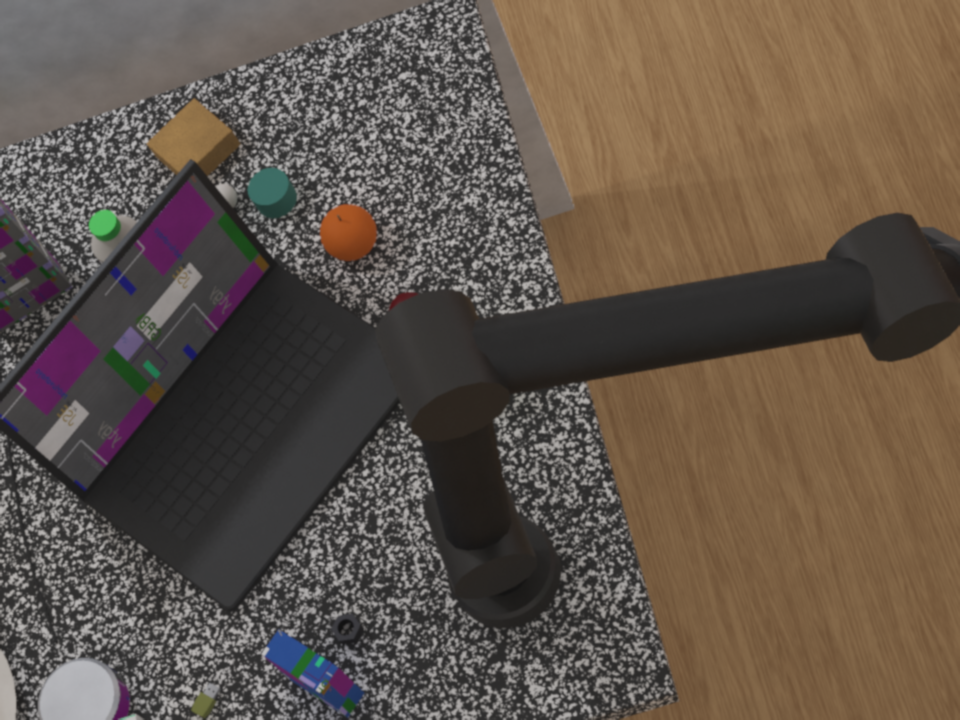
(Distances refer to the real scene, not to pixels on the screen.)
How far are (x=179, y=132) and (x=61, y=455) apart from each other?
40.8 centimetres

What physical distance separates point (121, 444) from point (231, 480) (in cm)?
12.8

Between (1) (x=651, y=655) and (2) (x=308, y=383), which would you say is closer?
(1) (x=651, y=655)

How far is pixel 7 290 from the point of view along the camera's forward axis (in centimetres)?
220.3

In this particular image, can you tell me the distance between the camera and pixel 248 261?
215.6cm

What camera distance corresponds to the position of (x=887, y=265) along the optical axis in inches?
63.27

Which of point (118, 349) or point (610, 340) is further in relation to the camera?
point (118, 349)

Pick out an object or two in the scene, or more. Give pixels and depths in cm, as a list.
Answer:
- cylinder (272, 193): 221.1 cm

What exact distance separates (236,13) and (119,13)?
0.437ft

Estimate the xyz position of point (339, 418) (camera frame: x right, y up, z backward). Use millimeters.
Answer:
(-142, -59, -2099)

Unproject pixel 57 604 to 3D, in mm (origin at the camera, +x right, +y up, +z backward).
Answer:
(-429, -248, -2099)

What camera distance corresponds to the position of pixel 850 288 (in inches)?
63.25

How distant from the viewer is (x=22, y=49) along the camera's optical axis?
2.32 m

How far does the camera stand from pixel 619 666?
6.343ft

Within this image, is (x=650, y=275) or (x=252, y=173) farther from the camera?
(x=650, y=275)

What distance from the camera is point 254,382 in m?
2.14

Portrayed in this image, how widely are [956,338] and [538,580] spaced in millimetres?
942

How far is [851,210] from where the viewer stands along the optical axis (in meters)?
2.78
